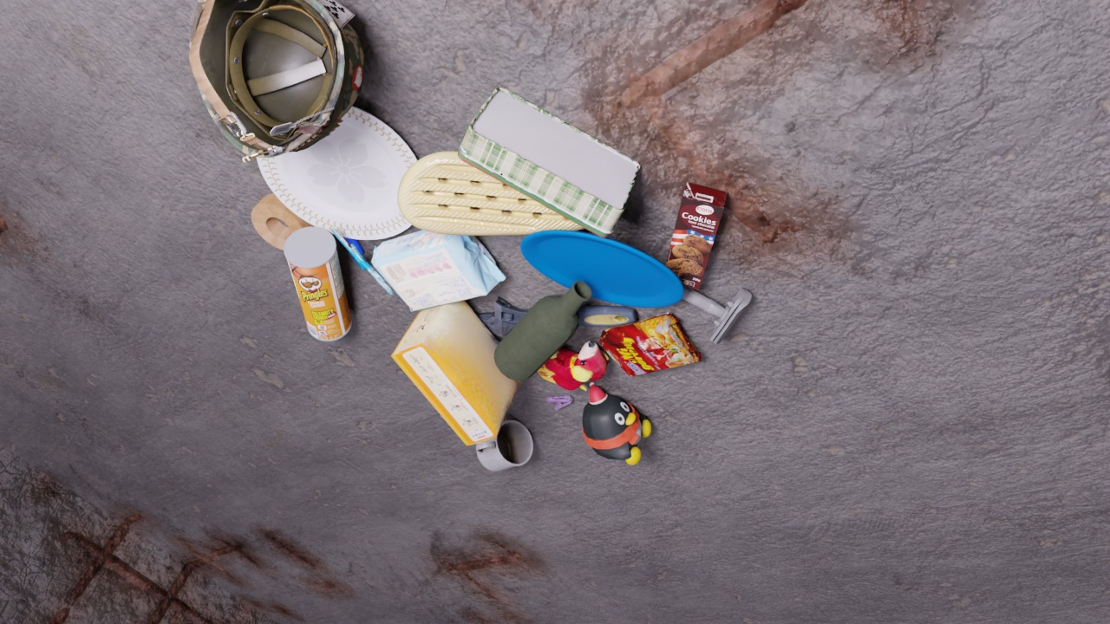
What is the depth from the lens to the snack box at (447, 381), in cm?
122.3
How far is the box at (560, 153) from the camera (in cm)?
94.5
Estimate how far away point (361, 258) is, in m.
1.205
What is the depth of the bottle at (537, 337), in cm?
115.9
